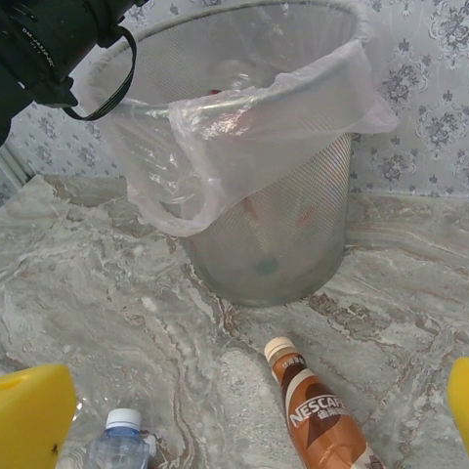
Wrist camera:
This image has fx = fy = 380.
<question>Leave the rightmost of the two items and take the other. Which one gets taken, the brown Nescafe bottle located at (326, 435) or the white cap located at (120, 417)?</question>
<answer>the white cap</answer>
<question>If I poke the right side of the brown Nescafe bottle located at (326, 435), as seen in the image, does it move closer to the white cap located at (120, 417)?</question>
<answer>yes</answer>
